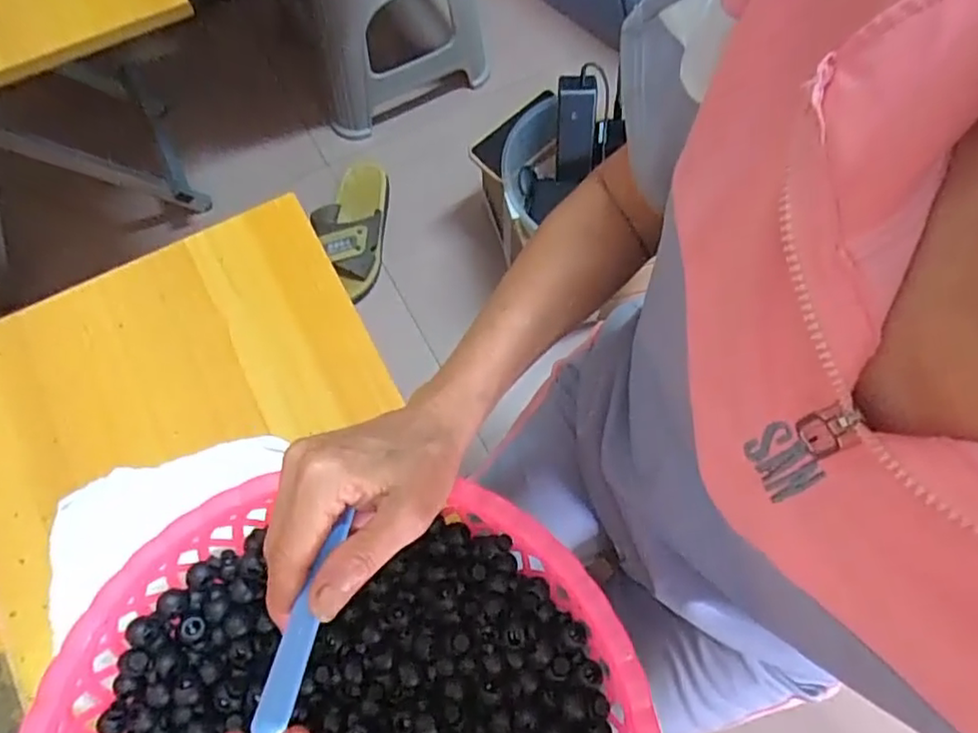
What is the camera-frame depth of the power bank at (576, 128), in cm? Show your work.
Edges: (578, 75), (574, 184)
Physical span across the line of sight ≈ 14.7 cm
Apparent span = √((578 - 574)² + (184 - 75)²) = 109 px
Focal length ≈ 630 px
Distance from the camera = focal length · physical span / apparent span = 630 · 14.7 / 109 = 85.0 cm
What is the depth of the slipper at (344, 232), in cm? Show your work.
Edges: (368, 163), (353, 303)
Physical span across the line of sight ≈ 22.8 cm
Apparent span = √((368 - 353)² + (303 - 163)²) = 141 px
Distance from the camera = focal length · physical span / apparent span = 630 · 22.8 / 141 = 101.9 cm
